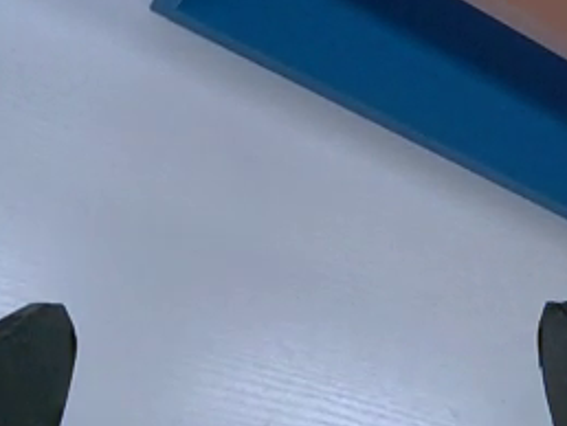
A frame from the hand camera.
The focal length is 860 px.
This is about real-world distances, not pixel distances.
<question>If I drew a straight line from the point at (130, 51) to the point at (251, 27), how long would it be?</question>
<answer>about 62 millimeters</answer>
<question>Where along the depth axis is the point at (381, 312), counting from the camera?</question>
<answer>about 446 millimeters</answer>
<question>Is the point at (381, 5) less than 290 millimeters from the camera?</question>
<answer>no</answer>
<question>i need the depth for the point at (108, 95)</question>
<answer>about 422 millimeters</answer>
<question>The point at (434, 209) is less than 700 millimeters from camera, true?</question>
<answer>yes</answer>
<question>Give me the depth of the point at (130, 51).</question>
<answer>about 430 millimeters</answer>
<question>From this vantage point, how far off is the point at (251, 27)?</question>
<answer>about 444 millimeters</answer>
